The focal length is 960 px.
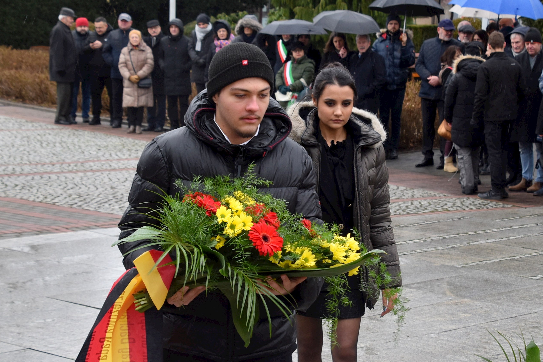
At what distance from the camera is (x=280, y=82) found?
1562 cm

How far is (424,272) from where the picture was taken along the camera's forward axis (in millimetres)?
8049

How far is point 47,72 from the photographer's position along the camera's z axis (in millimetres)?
24440

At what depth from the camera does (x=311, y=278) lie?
3.04 m

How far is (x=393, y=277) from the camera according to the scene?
171 inches

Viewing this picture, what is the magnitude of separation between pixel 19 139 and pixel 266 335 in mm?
14523

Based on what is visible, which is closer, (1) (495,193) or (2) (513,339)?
(2) (513,339)

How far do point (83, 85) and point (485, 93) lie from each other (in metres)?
10.3

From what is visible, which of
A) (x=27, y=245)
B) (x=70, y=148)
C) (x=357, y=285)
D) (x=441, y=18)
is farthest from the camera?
(x=441, y=18)

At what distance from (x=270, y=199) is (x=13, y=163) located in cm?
1202

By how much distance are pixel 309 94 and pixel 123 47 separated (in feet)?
23.0

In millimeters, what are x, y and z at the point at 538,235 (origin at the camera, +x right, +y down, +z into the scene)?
(2770, 565, 9889)

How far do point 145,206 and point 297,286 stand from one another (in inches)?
22.0

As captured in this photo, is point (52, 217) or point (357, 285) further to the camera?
point (52, 217)

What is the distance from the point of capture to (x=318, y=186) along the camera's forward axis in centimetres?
434

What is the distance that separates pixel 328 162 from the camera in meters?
4.38

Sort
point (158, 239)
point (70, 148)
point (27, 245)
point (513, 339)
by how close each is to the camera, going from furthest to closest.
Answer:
point (70, 148) > point (27, 245) > point (513, 339) > point (158, 239)

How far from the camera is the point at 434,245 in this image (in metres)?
9.24

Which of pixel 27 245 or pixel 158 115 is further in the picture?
pixel 158 115

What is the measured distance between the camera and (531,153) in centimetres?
1286

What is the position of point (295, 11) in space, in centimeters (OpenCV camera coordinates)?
(56, -389, 2216)

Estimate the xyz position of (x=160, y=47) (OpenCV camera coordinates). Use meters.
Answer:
(-2.11, -2.55, 18.54)

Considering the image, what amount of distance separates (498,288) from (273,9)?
1797 cm
